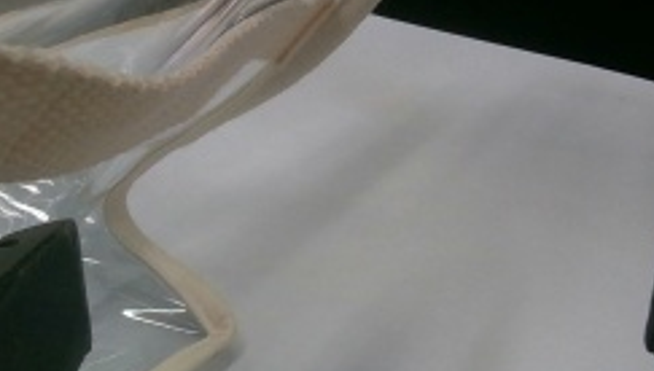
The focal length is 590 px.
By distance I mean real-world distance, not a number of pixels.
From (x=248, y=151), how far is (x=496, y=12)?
17.32 inches

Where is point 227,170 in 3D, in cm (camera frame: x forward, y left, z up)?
(30.3, 5.2, 0.8)

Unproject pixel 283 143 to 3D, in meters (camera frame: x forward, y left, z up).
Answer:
(0.339, 0.025, 0.024)

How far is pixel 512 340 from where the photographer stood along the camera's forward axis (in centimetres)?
22.3

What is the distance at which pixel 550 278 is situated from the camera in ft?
0.862

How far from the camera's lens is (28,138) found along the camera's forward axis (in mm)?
64

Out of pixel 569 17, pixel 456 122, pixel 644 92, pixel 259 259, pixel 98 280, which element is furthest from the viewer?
pixel 569 17

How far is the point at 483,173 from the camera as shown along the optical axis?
34.7 cm

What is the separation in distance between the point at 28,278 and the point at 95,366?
120 mm

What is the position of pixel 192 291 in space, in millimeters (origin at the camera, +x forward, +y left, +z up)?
(211, 49, -39)

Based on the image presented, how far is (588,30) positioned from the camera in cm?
61.9

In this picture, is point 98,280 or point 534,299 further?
point 534,299

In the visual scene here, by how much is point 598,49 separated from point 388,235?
45.8 centimetres

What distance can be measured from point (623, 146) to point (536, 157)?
8.4 cm

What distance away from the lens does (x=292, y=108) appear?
0.386m

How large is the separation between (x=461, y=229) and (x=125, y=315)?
0.164 metres

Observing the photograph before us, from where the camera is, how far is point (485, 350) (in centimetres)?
21.5

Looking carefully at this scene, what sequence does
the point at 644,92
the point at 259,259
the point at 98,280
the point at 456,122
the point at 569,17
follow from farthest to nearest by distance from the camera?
the point at 569,17 → the point at 644,92 → the point at 456,122 → the point at 259,259 → the point at 98,280

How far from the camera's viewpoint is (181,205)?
0.882 ft

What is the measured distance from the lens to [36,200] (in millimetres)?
247

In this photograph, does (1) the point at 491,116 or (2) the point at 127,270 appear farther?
(1) the point at 491,116
